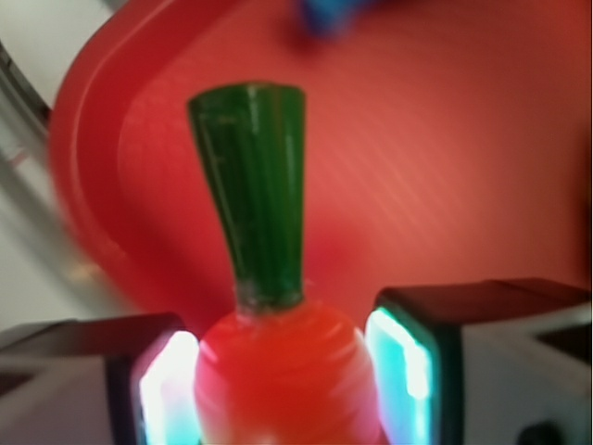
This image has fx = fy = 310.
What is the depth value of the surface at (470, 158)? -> 12.5 centimetres.
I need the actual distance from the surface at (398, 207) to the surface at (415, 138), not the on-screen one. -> Around 2.9 centimetres, point to point.
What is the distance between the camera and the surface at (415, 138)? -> Close to 12.5 centimetres.
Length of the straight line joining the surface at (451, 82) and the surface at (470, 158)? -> Looks like 3.3 centimetres.
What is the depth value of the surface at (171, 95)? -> That's 11.7 centimetres.
